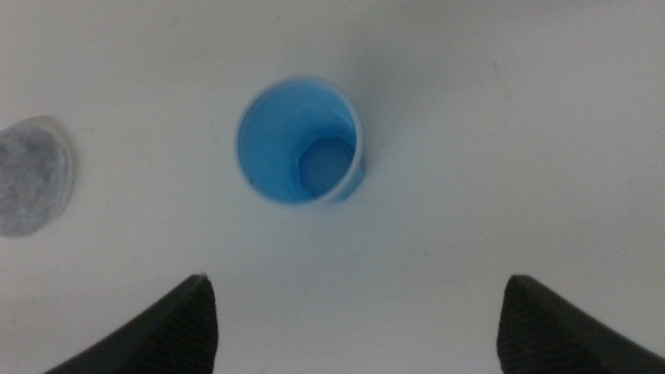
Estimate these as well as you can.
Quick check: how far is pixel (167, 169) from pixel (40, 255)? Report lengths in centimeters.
12.2 cm
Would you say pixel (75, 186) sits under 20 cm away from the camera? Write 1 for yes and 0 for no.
0
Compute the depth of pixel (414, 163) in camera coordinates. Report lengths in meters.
0.310 m
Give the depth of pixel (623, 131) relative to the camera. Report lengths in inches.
11.2 in
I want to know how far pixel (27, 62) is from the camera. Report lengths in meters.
0.402 m
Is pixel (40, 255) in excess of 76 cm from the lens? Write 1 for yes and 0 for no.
0
